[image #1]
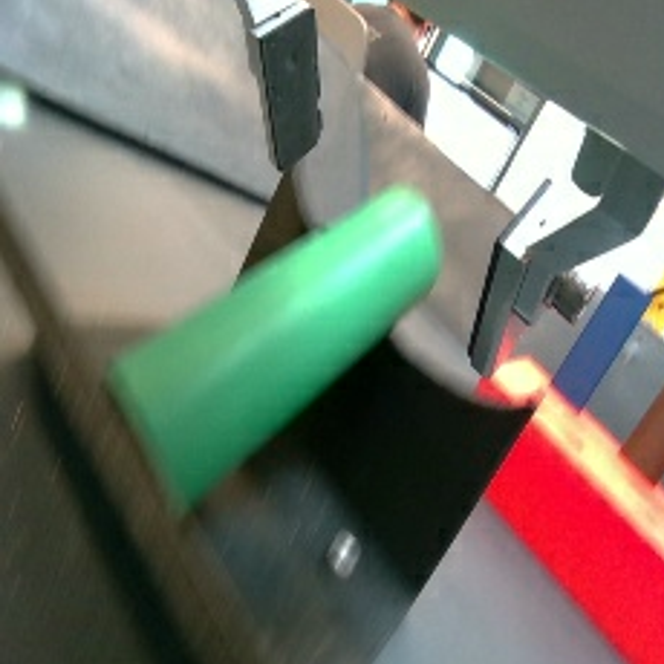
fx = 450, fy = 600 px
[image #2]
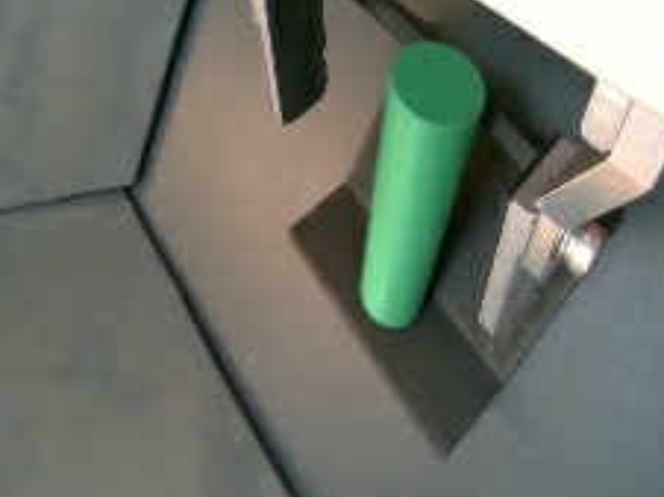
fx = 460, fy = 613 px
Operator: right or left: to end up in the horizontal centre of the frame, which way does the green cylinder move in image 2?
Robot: left
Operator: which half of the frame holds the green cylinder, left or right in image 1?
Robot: left
